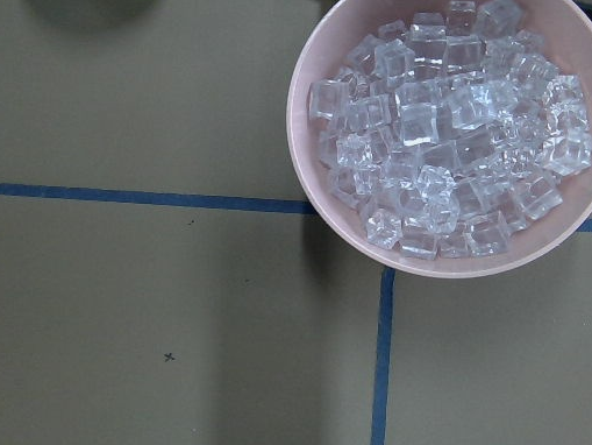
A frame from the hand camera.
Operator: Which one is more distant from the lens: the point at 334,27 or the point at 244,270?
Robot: the point at 244,270
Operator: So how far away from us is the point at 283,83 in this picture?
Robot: 44.3 cm
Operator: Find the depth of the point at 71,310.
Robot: 44.6 cm
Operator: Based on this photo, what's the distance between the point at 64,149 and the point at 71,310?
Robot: 13.4 cm
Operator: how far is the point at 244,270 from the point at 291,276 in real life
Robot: 3.8 cm
